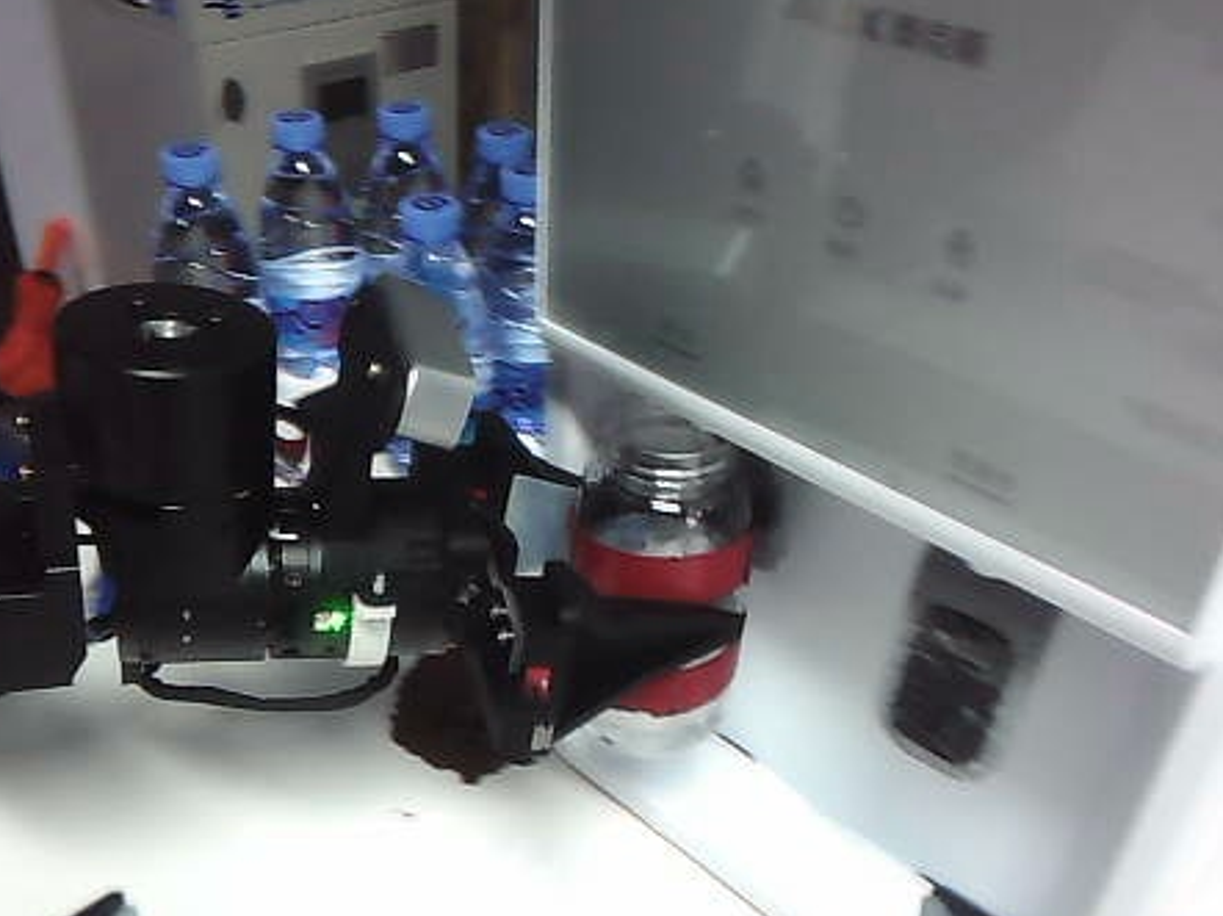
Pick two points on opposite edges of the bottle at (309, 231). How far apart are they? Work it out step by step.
Physical span ≈ 16.8 cm
Edge pixels: (309, 112), (309, 377)
Span in pixels = 377 - 112 = 265 px
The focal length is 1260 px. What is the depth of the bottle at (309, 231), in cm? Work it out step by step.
Distance = focal length · physical span / span in pixels = 1260 · 16.8 / 265 = 79.9 cm
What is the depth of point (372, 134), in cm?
204.1
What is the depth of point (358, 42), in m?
1.95
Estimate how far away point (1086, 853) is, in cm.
40.2
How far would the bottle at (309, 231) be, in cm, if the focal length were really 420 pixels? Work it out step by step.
Distance = focal length · physical span / span in pixels = 420 · 16.8 / 265 = 26.6 cm
